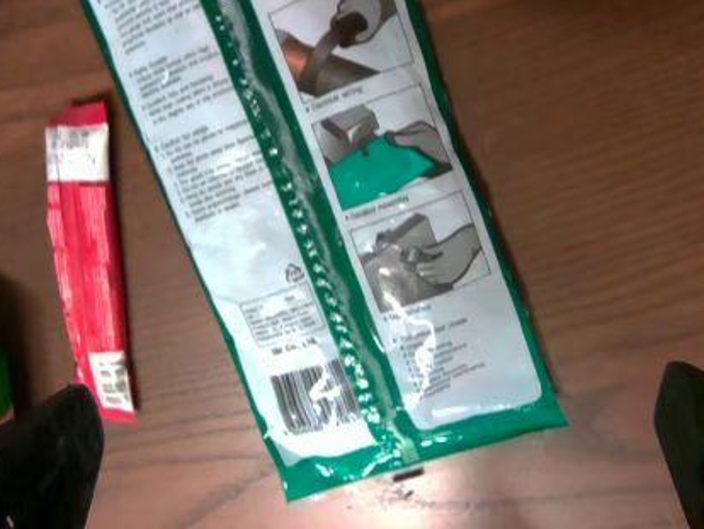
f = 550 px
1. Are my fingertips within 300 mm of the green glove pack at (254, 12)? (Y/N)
Y
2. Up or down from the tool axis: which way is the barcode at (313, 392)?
down
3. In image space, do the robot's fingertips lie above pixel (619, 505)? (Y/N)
Y
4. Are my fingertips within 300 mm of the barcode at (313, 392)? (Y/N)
Y
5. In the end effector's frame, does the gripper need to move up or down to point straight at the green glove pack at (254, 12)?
up
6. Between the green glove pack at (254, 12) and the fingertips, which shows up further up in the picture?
the green glove pack at (254, 12)
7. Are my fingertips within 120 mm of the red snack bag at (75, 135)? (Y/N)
N
